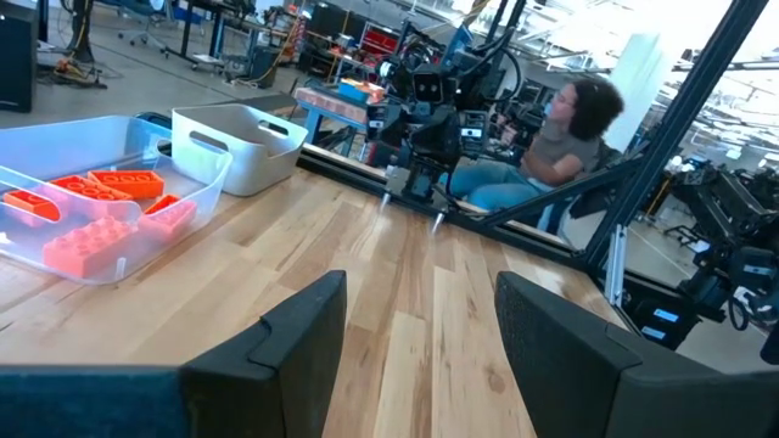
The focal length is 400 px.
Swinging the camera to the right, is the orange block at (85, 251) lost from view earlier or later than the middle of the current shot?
earlier
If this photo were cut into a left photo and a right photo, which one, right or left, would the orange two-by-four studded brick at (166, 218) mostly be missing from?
right
